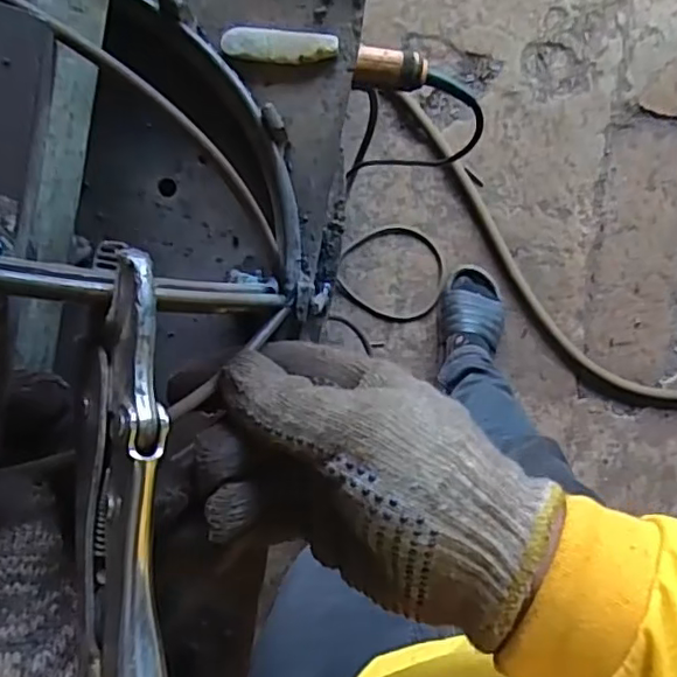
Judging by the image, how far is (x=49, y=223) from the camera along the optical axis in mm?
246

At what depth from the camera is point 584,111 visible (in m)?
1.111

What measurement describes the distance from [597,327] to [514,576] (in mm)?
1023

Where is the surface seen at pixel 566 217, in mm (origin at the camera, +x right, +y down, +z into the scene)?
(390, -207, 1132)

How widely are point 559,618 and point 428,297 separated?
93.1cm

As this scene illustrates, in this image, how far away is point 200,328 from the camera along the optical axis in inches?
11.50

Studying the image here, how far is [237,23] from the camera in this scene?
0.279 m

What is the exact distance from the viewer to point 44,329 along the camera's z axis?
252 millimetres

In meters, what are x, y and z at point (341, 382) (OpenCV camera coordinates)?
(0.001, 0.017, 0.259)

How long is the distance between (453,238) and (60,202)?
936mm

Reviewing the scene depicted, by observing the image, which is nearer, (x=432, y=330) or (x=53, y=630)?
(x=53, y=630)

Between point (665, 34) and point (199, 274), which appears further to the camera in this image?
point (665, 34)

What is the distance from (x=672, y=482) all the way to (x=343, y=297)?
0.677m

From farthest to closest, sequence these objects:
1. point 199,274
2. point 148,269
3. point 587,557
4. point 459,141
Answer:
point 459,141 → point 199,274 → point 587,557 → point 148,269

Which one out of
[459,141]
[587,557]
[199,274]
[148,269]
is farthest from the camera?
[459,141]

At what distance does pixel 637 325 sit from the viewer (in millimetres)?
1162

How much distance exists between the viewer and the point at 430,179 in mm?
1115

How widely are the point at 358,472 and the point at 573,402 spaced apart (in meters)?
1.030

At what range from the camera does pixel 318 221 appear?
0.944ft

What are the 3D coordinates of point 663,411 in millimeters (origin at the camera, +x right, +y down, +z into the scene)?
(577, 129, 1175)

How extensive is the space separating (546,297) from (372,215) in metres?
0.332

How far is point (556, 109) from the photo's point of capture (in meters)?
1.112

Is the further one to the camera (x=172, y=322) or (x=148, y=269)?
(x=172, y=322)
